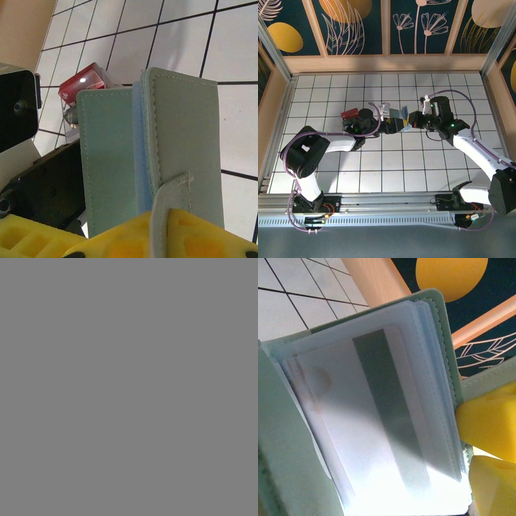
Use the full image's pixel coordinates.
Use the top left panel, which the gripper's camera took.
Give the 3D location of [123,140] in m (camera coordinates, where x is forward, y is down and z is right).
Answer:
(0.156, 0.007, -0.003)

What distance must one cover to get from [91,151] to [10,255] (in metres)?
0.074

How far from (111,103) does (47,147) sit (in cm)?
41.4

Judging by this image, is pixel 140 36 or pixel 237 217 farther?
pixel 140 36

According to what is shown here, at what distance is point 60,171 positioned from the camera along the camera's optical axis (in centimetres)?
17.5

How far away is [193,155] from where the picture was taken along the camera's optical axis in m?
0.127

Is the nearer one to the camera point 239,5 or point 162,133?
point 162,133

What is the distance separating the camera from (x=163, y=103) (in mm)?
106

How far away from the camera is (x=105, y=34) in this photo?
1.610ft

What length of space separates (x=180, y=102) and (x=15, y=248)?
93mm

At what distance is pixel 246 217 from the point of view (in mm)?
232

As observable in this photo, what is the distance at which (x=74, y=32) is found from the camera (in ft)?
1.910

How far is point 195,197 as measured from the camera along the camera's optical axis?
0.124 meters

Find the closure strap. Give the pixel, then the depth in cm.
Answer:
(173, 190), 9.8 cm

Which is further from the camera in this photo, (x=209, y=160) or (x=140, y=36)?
(x=140, y=36)

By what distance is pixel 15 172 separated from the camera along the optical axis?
16.6 centimetres

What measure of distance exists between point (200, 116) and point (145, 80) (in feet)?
0.171

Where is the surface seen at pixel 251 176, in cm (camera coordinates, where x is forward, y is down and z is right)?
(23.8, 4.7, 12.2)
